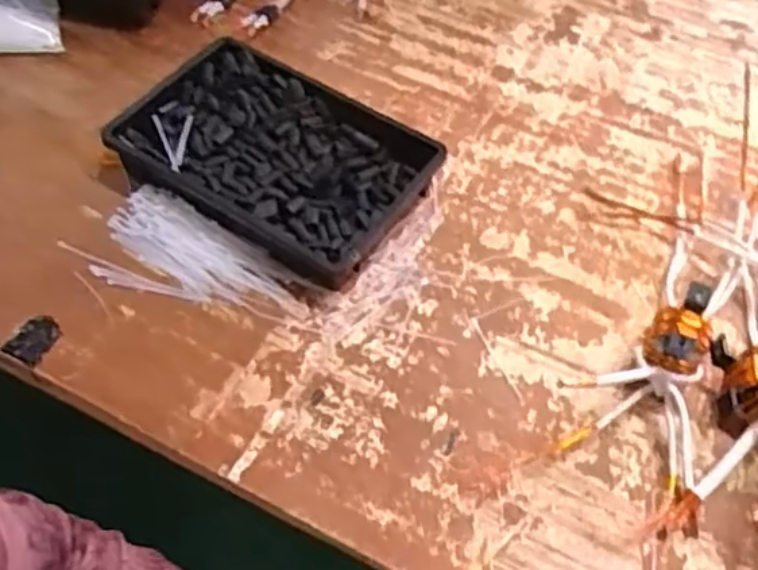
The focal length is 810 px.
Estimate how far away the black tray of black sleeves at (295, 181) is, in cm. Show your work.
Opposite edges: (152, 88), (396, 226)
Physical span ≈ 36.0 cm
Span in the image = √((396 − 152)² + (226 − 88)²) = 280 px
Depth = focal length × physical span / span in the image = 810 × 36.0 / 280 = 104.1 cm
